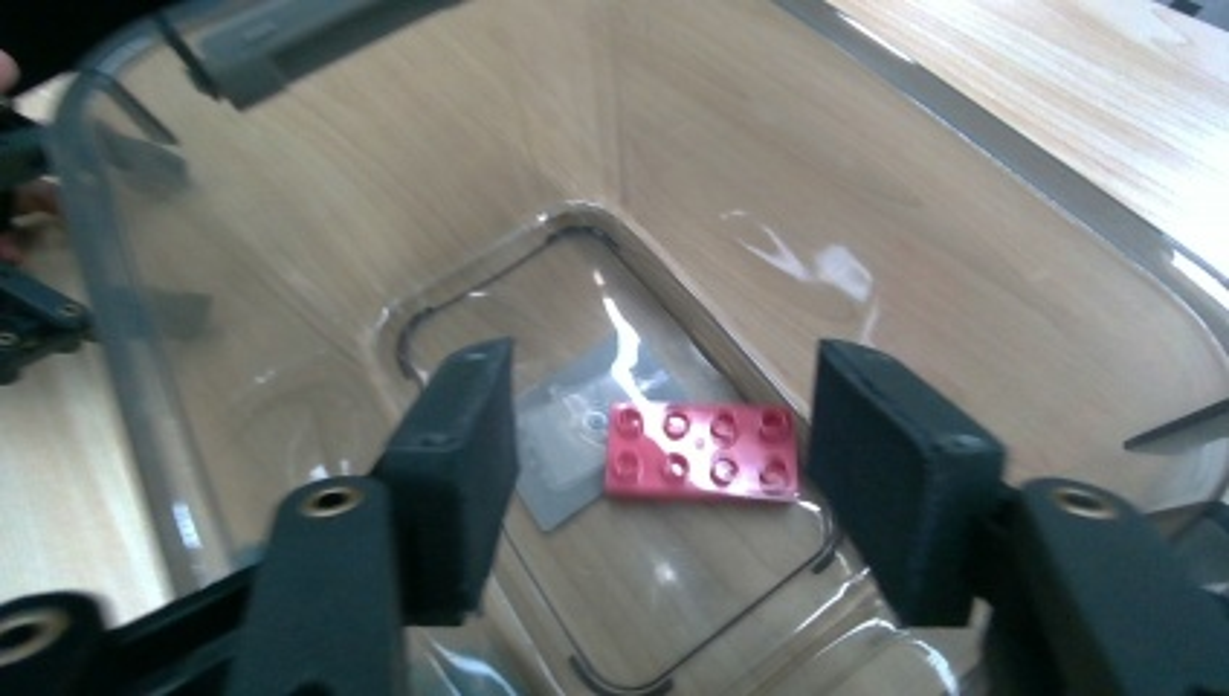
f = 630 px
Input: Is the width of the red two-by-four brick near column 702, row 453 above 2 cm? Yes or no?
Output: Yes
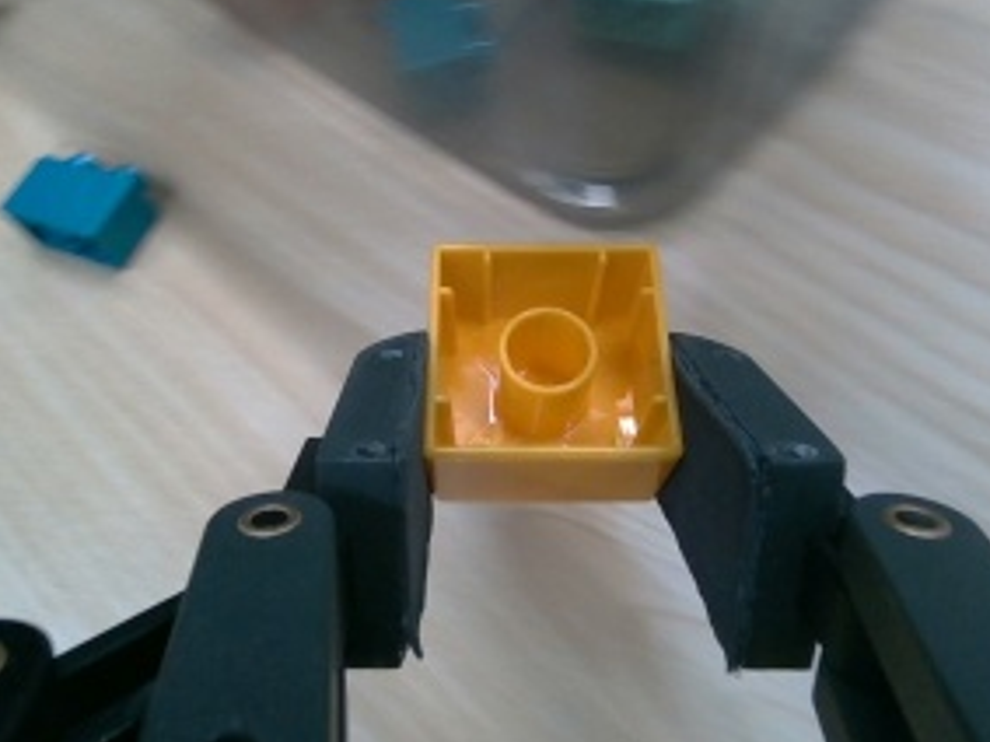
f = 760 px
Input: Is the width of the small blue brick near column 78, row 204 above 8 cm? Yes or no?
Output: No
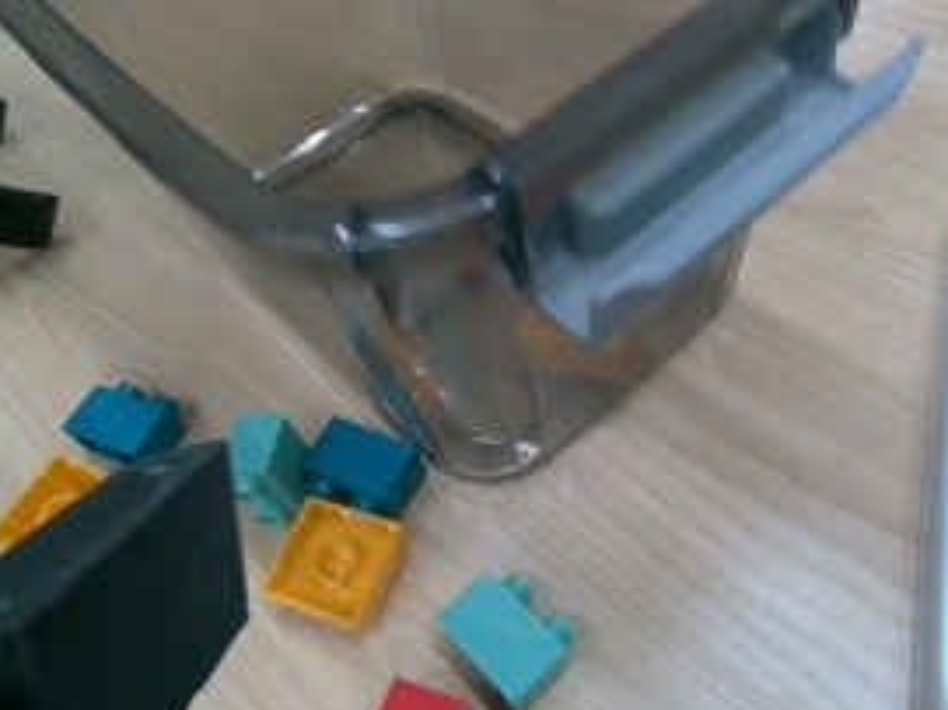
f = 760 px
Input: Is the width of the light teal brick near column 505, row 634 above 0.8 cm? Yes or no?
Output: Yes
